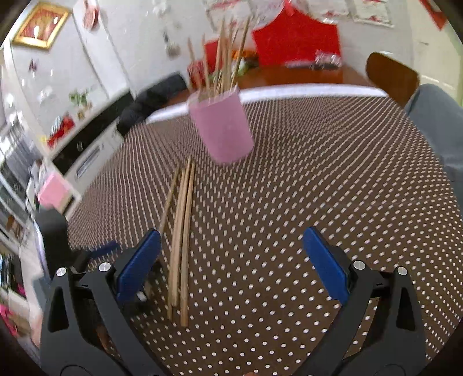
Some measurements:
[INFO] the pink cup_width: 78 mm
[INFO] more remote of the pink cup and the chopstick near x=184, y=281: The pink cup
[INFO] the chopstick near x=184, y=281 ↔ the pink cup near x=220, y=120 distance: 212 mm
